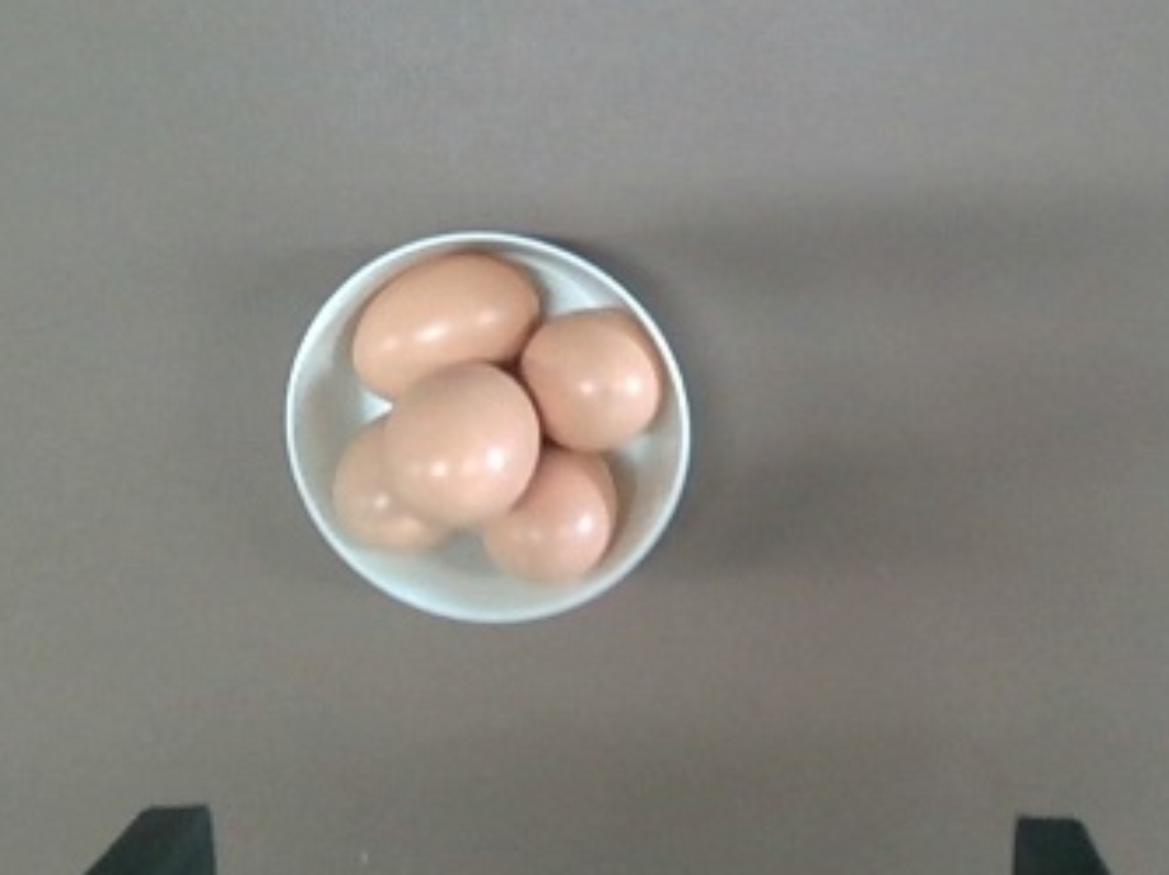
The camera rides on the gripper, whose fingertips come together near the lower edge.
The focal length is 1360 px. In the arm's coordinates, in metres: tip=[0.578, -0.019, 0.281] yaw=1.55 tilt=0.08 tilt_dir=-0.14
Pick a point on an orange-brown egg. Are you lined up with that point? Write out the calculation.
Orange-brown egg: pixel (551, 540)
Going straight down, the gripper lands at: (682, 398)
Offset right in the image ~ -0.039 m
Offset up in the image ~ -0.041 m
Image right, in the arm's axes = (cos(yaw), sin(yaw)) = (cos(1.55), sin(1.55)) = (0.021, 1.000)
Image up, in the arm's axes = (-sin(yaw), cos(yaw)) = (-1.000, 0.021)
Move = offset right * image right + offset up * image up = -0.039 * (0.021, 1.000) + (-0.041) * (-1.000, 0.021) = (0.040, -0.040) m
New position = tip + move = (0.578, -0.019) + (0.040, -0.040) = (0.618, -0.059) m
Length of the move = sqrt(0.040**2 + (-0.040)**2) = 0.057 m
Lined up (within 0.02 m)? 0.057 >= 0.02, so no
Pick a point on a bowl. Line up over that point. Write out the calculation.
Bowl: pixel (449, 579)
Going straight down, the gripper lands at: (682, 398)
Offset right in the image ~ -0.072 m
Offset up in the image ~ -0.057 m
Image right, in the arm's axes = (cos(yaw), sin(yaw)) = (cos(1.55), sin(1.55)) = (0.021, 1.000)
Image up, in the arm's axes = (-sin(yaw), cos(yaw)) = (-1.000, 0.021)
Move = offset right * image right + offset up * image up = -0.072 * (0.021, 1.000) + (-0.057) * (-1.000, 0.021) = (0.055, -0.073) m
New position = tip + move = (0.578, -0.019) + (0.055, -0.073) = (0.633, -0.092) m
Length of the move = sqrt(0.055**2 + (-0.073)**2) = 0.091 m
Lined up before moving (within 0.02 m)? 0.091 >= 0.02, so no
